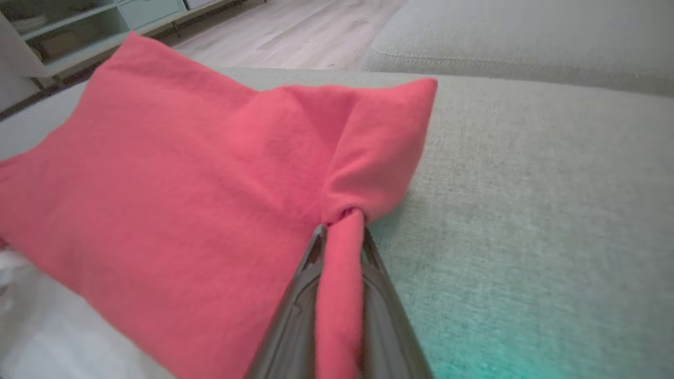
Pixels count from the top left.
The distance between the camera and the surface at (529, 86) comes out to 20.5 cm.
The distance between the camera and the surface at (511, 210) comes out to 11.1 cm.
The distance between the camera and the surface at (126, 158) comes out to 10.1 cm.
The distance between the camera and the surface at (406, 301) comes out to 9.1 cm.
